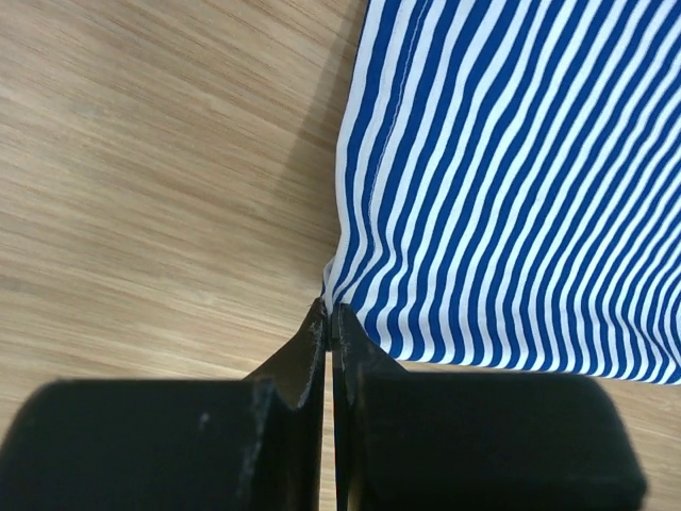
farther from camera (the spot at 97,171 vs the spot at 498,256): The spot at 498,256.
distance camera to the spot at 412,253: 18 cm.
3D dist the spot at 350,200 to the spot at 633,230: 14 cm.
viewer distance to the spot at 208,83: 13 cm.
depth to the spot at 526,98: 16 cm.
